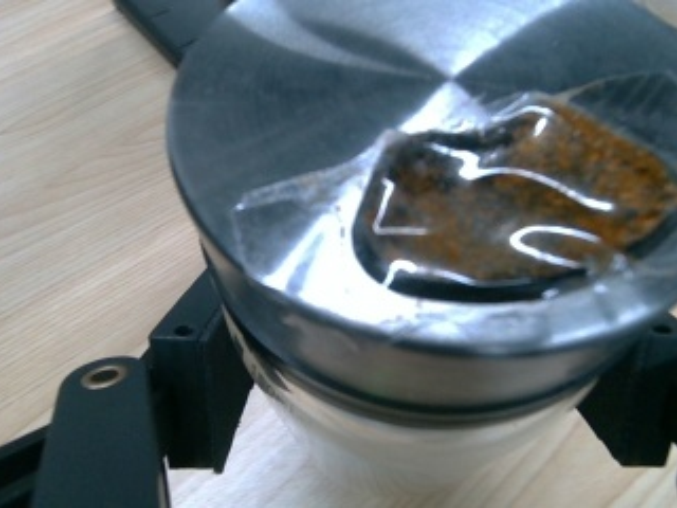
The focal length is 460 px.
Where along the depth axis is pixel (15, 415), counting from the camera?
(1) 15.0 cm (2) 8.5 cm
(1)
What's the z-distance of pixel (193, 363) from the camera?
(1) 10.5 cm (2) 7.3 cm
(2)
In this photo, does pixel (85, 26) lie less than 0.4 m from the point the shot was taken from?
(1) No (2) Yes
(2)
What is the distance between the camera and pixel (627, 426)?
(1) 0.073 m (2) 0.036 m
(1)
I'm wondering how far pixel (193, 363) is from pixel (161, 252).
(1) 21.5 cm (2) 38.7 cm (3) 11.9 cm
(3)
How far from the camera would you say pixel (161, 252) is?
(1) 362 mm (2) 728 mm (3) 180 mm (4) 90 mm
(3)
